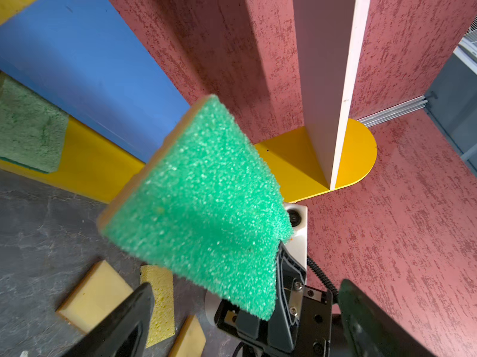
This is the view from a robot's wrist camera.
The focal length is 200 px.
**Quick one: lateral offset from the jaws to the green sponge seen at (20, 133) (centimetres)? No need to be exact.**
left: 26

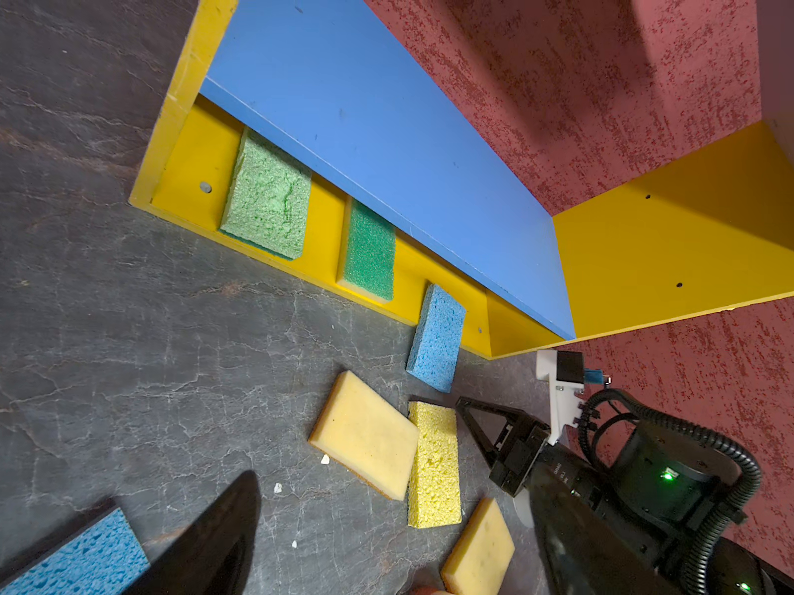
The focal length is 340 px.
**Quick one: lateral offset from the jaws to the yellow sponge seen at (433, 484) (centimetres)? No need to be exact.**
right: 5

